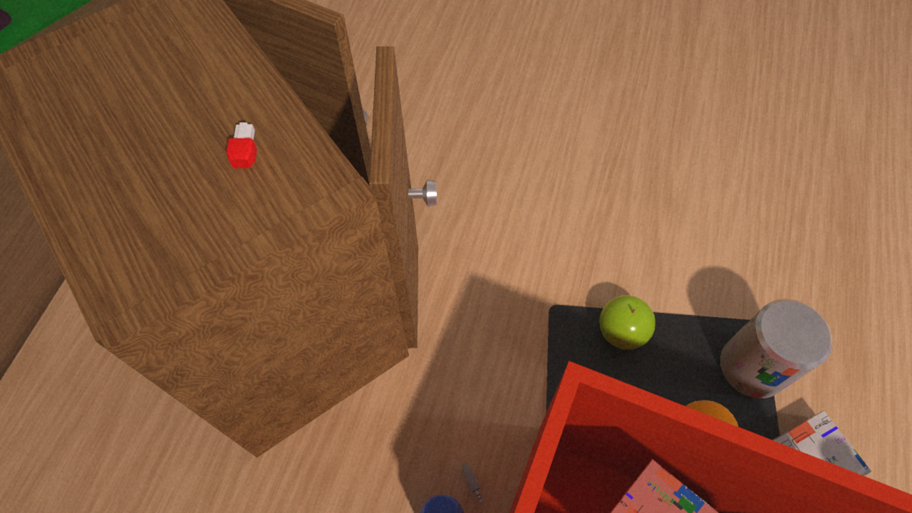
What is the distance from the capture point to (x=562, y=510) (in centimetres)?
67.4

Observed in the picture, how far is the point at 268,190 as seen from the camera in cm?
46.0

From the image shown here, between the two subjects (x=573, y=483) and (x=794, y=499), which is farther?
(x=573, y=483)

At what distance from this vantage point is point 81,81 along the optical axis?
0.509 meters

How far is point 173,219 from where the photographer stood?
45.0 centimetres

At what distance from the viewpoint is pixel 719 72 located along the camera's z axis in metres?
0.955

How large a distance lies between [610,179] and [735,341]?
26.9 centimetres

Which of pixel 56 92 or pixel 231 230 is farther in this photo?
pixel 56 92

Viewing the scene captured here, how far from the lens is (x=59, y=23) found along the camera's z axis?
189.2 centimetres

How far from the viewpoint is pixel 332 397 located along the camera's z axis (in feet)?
2.320

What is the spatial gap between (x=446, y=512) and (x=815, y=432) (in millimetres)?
397

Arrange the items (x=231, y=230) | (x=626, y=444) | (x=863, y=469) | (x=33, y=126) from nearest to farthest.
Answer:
1. (x=231, y=230)
2. (x=33, y=126)
3. (x=626, y=444)
4. (x=863, y=469)

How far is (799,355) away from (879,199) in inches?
13.64

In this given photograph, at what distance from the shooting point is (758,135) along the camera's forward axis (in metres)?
0.901

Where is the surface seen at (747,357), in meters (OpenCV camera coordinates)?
(0.299, 0.104, 0.679)

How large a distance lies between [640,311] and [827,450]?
230 millimetres

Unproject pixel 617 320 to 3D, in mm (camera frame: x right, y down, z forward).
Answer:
(176, 70, 719)
